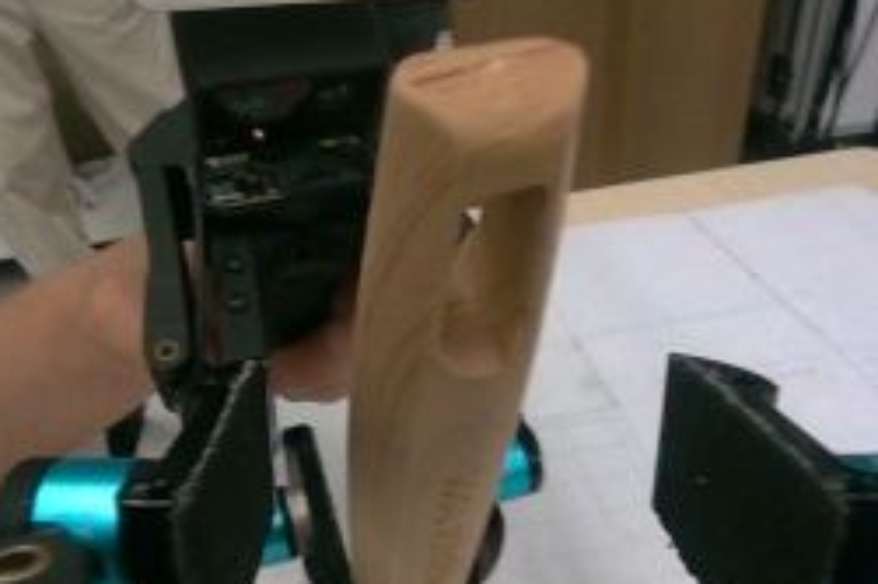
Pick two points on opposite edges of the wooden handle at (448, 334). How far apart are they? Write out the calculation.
Actual size ≈ 2.3 cm
Edges: (358, 319), (534, 349)
Apparent size = sqrt((534 - 358)^2 + (349 - 319)^2) = 179 px
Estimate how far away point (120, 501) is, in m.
0.067
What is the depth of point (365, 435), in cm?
10.9
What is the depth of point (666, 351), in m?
0.415
